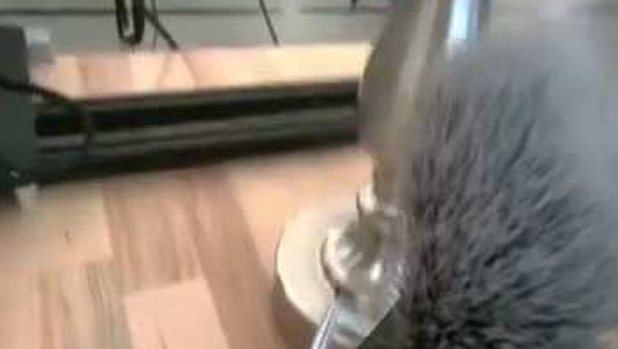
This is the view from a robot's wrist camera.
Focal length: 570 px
### Need depth of the surface at (48, 13) from the camera. Answer in centimetres.
260.4 cm

### Is distance camera to the surface at (615, 2) smaller than 200 cm?
Nope

### In terms of distance from the camera, by what margin does the surface at (43, 203) exceed the surface at (85, 335) in centimetres?
7.6 cm

### Which is closer to the camera if you compare the surface at (379, 55) and the surface at (372, 270)?
The surface at (379, 55)

### Estimate how far the surface at (85, 335) lies from the surface at (372, 270) in the physical scene. Answer in centimetres.
14.7 cm

### Give an estimate of the distance between the surface at (379, 55) and the surface at (272, 87). Answer in centimetres.
25.4 cm

### What's the distance from my viewpoint to the surface at (272, 87) in centimetres?
48.5 cm

